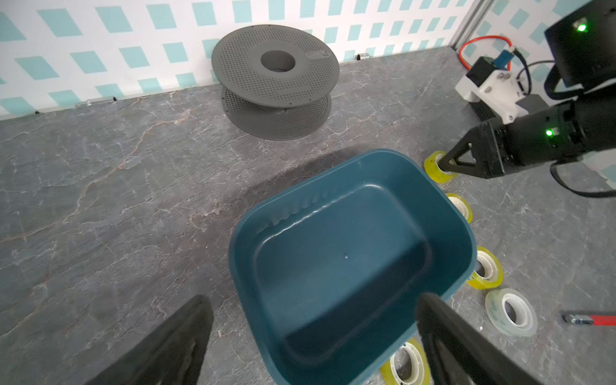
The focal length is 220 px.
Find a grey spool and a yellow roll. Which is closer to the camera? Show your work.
Grey spool: pixel (270, 123), depth ≈ 36.2 cm
Yellow roll: pixel (491, 281), depth ≈ 26.7 cm
Depths: 26.7 < 36.2
Closer to the camera: yellow roll
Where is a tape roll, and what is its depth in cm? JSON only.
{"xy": [514, 318], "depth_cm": 26.2}
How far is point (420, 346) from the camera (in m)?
0.223
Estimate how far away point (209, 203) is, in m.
0.285
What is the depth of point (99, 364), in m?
0.198
